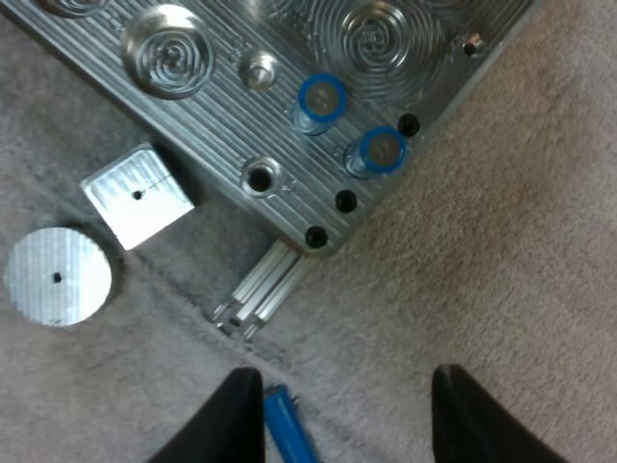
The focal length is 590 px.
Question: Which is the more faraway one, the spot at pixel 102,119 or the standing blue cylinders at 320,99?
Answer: spot at pixel 102,119

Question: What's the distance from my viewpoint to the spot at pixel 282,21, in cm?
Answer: 26

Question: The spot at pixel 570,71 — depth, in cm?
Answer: 34

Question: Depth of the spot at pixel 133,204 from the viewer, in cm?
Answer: 29

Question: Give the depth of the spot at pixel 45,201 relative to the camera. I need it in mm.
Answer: 313

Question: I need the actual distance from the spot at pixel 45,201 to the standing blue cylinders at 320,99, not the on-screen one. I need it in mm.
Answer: 174

